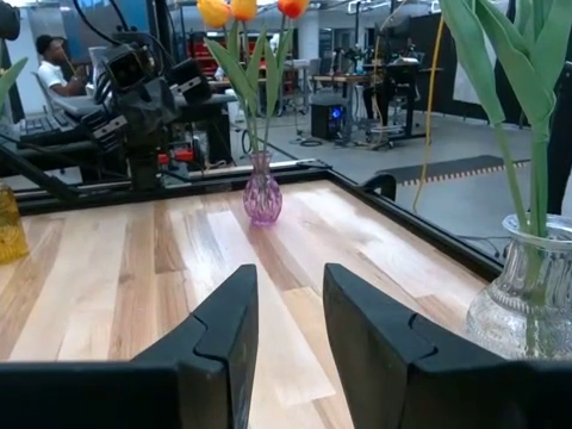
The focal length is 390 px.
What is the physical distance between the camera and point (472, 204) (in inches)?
122.52

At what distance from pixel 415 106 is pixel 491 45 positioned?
525.9 centimetres

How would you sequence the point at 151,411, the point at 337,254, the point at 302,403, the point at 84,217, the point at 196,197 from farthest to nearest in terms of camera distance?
the point at 196,197 → the point at 84,217 → the point at 337,254 → the point at 302,403 → the point at 151,411

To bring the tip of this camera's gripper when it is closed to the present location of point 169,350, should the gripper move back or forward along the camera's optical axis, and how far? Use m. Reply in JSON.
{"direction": "back", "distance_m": 0.051}

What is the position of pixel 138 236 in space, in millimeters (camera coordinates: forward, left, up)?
(564, 223, -33)

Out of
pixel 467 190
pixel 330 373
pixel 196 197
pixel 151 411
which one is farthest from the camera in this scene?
pixel 467 190

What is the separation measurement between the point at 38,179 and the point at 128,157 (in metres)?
0.155

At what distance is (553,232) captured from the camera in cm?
25.1

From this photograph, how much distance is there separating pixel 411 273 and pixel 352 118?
513.6cm

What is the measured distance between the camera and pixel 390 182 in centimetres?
70.7

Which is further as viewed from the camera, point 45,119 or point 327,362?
point 45,119

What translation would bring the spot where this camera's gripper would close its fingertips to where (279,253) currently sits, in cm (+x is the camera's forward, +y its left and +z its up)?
(39.9, 1.1, -3.2)

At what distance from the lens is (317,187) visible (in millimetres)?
774

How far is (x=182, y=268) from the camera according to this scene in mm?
469

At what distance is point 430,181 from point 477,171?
2.037ft

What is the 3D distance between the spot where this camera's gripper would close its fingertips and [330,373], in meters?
0.230

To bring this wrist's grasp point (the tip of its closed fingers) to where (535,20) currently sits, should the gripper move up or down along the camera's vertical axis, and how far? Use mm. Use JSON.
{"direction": "up", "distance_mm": 135}

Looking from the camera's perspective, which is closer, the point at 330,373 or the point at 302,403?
the point at 302,403

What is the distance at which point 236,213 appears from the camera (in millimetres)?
642

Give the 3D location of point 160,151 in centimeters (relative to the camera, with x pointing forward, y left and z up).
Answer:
(70.4, 23.6, 11.7)

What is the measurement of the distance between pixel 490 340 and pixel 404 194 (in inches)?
123.94

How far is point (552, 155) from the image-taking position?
2.287 meters

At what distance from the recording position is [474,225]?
2719 mm

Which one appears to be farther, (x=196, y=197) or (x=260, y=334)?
(x=196, y=197)

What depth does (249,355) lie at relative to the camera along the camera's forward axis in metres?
0.080

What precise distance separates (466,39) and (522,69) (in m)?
0.037

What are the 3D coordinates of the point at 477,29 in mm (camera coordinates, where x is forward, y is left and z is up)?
(239, -114, 111)
